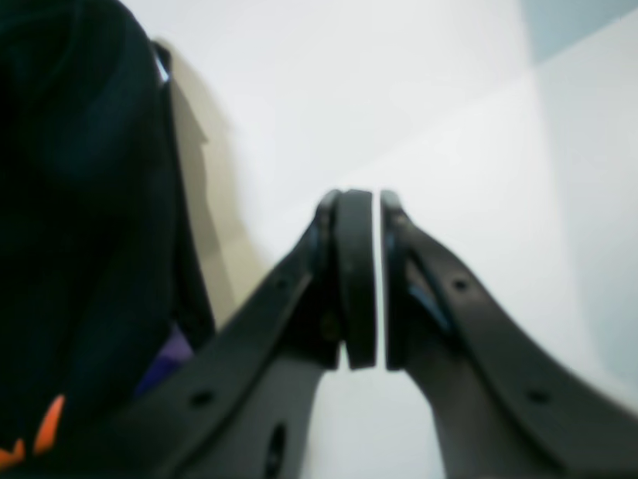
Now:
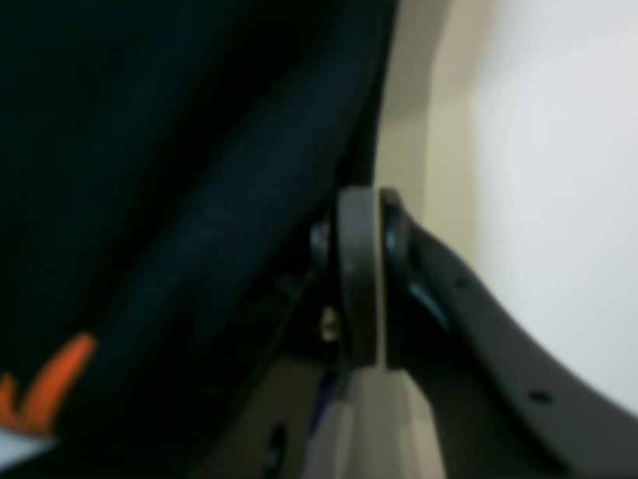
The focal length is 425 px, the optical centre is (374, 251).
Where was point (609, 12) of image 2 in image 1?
[276, 201]
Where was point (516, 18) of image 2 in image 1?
[229, 209]
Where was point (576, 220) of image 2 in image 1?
hidden
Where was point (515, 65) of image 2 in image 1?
[231, 234]
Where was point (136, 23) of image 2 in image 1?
out of view
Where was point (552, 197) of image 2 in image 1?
hidden
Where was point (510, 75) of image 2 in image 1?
[230, 240]
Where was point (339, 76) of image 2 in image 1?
[121, 258]
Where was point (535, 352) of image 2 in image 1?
on the gripper
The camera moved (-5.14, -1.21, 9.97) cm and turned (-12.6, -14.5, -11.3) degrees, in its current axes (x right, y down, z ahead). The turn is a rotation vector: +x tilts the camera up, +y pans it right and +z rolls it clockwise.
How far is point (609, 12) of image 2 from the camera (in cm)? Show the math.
In image 1: (276, 201)
Lens distortion: small
Corrected for the turn = (276, 201) rotated by (12.6, 14.5, 11.3) degrees = (404, 96)
Shift in x = 404 - 609 = -205 px
Pixels from centre = 404 - 374 = 30 px
Depth = (focal length * move right - pixels from centre * move ahead) / shift = (425 * (-5.14) - 30 * 9.97) / (-205) = (-2184.5 - 299.1) / (-205) = -2483.6 / (-205) = 12.1 cm
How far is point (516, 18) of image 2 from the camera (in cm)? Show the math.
In image 1: (229, 209)
Lens distortion: small
Corrected for the turn = (229, 209) rotated by (12.6, 14.5, 11.3) degrees = (357, 98)
Shift in x = 357 - 516 = -159 px
Pixels from centre = 357 - 374 = -17 px
Depth = (focal length * move right - pixels from centre * move ahead) / shift = (425 * (-5.14) - (-17) * 9.97) / (-159) = (-2184.5 - (-169.49)) / (-159) = -2015.01 / (-159) = 12.7 cm
